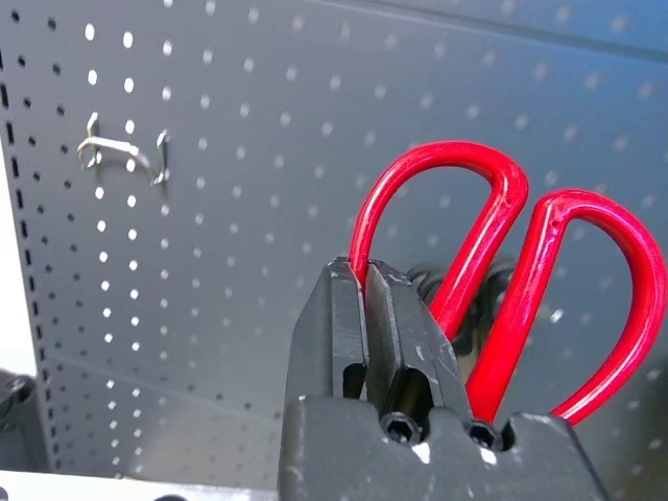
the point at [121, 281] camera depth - 306 millimeters.
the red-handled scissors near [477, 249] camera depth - 107 millimeters.
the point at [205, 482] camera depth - 387 millimeters.
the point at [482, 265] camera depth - 106 millimeters.
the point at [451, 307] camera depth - 106 millimeters.
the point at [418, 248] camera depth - 238 millimeters.
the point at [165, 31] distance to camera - 222 millimeters.
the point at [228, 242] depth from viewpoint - 269 millimeters.
